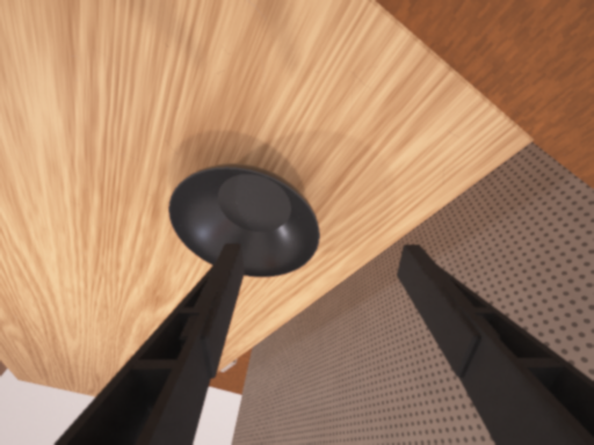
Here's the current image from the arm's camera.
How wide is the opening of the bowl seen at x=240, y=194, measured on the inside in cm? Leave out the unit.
13

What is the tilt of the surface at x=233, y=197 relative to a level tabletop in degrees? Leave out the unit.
0

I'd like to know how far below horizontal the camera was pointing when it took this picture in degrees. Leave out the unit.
47

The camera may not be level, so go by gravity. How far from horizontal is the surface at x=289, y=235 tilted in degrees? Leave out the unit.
43

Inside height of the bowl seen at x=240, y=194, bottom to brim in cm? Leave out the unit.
4

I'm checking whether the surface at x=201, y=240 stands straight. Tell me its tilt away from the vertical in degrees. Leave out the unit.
30

